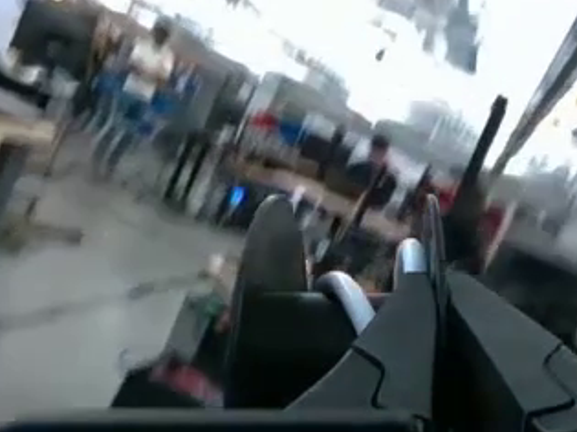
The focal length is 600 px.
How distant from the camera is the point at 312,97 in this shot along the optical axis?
17.435 feet

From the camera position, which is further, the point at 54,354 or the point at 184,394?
the point at 54,354

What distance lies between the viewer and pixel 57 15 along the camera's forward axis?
3.921 m

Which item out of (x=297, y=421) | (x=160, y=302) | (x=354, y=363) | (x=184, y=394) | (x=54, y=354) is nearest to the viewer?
(x=297, y=421)

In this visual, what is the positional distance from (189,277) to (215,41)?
2215 mm

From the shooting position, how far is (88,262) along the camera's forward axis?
397.9 cm

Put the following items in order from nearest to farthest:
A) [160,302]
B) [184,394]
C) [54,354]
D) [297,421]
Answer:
[297,421]
[184,394]
[54,354]
[160,302]

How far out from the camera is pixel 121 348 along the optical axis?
306.0cm

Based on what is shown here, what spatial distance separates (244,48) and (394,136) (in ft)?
5.188

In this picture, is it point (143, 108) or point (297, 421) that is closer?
point (297, 421)

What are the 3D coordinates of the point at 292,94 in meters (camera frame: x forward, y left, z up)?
(5.367, -0.049, 1.096)

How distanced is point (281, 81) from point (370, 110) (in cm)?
86.7

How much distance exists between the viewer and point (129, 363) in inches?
116.19

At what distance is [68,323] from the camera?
10.183 ft

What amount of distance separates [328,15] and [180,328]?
351.0cm

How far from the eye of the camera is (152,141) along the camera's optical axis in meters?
5.652

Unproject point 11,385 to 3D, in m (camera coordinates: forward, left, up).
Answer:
(2.422, 1.019, -0.633)

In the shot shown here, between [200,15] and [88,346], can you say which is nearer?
[88,346]

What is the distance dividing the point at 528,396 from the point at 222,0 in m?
5.727

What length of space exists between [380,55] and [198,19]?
1664mm

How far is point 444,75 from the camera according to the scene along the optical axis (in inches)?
193.60

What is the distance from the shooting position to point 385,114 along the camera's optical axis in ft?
16.726

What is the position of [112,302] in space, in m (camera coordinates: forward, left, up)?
(3.525, 0.961, -0.484)
